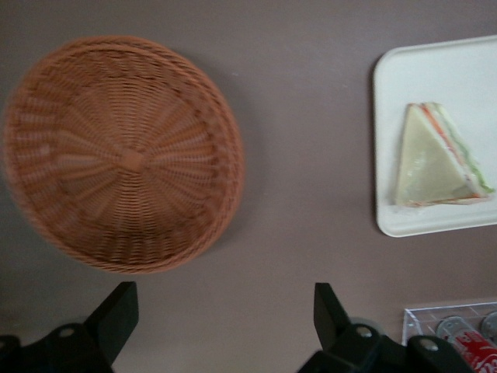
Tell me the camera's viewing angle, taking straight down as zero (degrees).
About 14°
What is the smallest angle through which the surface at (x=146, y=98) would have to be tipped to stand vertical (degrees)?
About 87°
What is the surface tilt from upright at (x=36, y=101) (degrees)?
About 33°
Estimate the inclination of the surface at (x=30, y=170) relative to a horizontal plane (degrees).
About 57°
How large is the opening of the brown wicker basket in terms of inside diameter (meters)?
About 0.269 metres
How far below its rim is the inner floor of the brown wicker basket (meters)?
About 0.045 metres
